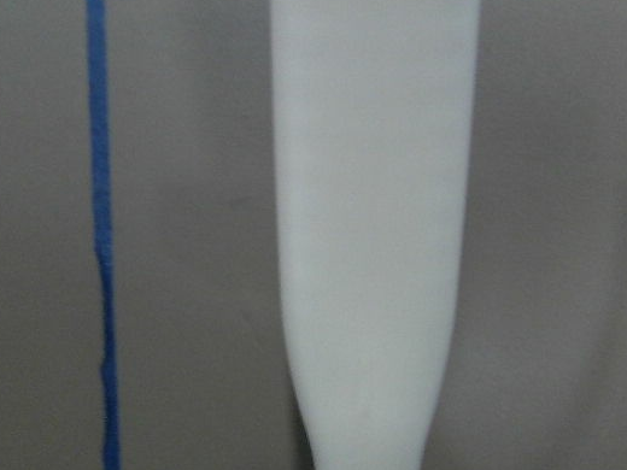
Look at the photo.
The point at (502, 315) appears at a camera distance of 26.9 centimeters.
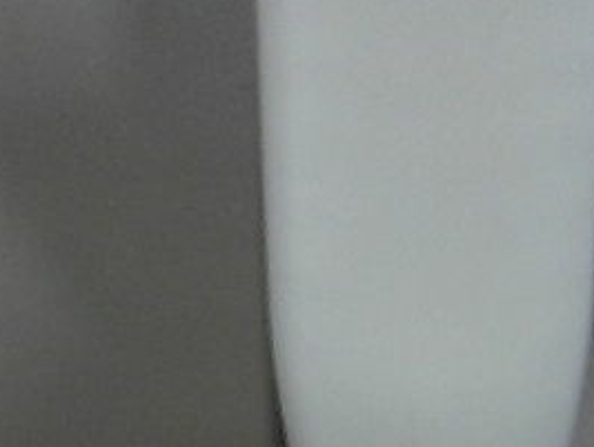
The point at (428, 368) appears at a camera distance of 11.3 centimeters.
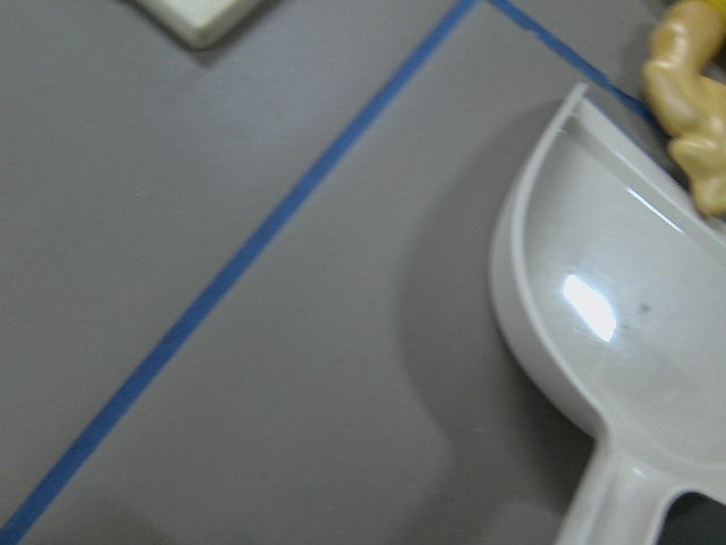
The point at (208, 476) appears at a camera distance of 24.5 centimeters.
